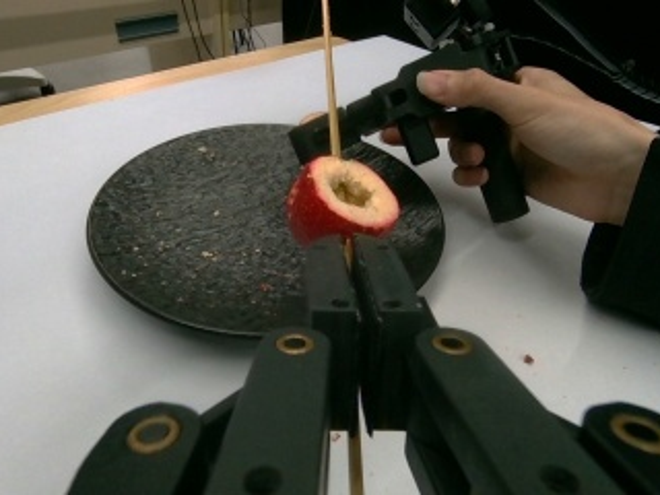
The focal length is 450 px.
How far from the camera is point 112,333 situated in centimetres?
21.3

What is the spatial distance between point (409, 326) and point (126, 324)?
0.601 ft

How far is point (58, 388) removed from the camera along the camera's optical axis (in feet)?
0.616

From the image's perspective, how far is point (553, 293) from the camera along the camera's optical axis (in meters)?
0.266

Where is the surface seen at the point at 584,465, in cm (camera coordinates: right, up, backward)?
(2.7, -2.3, -5.0)

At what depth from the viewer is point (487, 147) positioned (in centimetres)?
27.6

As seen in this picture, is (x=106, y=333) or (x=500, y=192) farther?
(x=500, y=192)

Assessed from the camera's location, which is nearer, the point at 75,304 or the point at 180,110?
the point at 75,304

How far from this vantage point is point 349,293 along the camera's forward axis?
8.5 centimetres

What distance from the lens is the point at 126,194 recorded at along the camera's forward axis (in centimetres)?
26.5

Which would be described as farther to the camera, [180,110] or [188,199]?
[180,110]

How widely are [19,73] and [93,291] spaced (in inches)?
67.84

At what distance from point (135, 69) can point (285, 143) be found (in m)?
1.687

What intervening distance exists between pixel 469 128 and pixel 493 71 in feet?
0.112

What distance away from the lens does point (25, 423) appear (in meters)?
0.174

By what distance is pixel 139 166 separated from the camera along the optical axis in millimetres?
288

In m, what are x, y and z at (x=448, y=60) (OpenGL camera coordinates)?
(0.067, 0.107, -0.260)
